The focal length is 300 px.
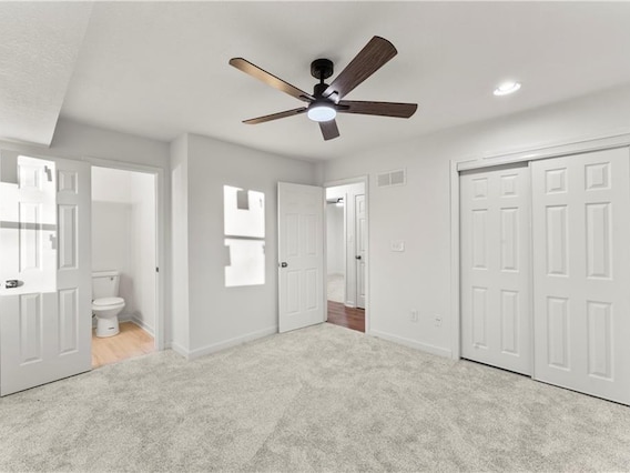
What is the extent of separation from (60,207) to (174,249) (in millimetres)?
1100

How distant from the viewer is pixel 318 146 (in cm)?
376

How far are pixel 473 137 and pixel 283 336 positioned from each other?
10.3 feet

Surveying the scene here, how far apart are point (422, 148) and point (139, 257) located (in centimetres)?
412

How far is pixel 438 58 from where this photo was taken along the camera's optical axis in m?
1.95

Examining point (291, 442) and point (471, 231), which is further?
point (471, 231)

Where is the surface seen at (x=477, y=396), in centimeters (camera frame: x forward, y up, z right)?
(245, -128, 130)

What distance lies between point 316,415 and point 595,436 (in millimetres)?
1793

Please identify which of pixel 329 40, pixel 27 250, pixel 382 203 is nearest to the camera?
pixel 329 40

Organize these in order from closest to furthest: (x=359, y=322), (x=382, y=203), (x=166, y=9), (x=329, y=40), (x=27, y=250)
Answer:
(x=166, y=9) < (x=329, y=40) < (x=27, y=250) < (x=382, y=203) < (x=359, y=322)

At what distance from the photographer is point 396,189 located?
3680 millimetres

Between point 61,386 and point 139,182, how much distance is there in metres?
2.79

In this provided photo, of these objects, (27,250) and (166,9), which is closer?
(166,9)

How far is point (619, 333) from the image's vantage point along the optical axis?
2.38 meters

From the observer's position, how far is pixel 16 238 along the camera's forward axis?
251 cm

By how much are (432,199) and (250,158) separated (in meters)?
2.23

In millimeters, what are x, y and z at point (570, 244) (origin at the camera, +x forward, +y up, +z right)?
(2577, -71, 2133)

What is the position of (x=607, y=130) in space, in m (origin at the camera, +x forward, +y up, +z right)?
(2.40, 0.82, 2.26)

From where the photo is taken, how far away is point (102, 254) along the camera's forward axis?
442 cm

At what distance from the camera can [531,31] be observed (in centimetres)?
170

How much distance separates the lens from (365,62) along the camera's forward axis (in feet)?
4.83

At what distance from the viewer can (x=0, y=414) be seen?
7.17 ft

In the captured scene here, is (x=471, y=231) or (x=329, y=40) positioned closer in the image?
(x=329, y=40)
